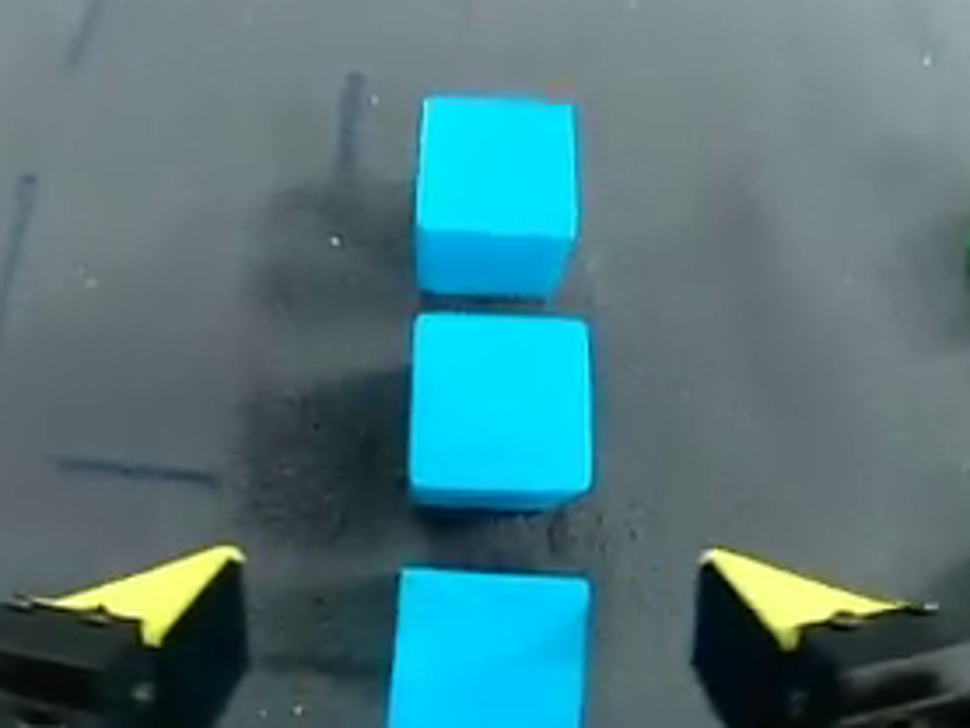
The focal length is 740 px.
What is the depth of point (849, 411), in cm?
15.5
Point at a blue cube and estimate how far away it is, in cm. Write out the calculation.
Pixel: (499, 218)
Edge pixels: (418, 197), (576, 197)
Apparent span = 576 - 418 = 158 px
Actual span ≈ 3.0 cm
Depth = focal length * actual span / apparent span = 740 * 3.0 / 158 = 14.1 cm
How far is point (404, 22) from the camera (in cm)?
19.0
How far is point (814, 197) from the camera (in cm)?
17.7
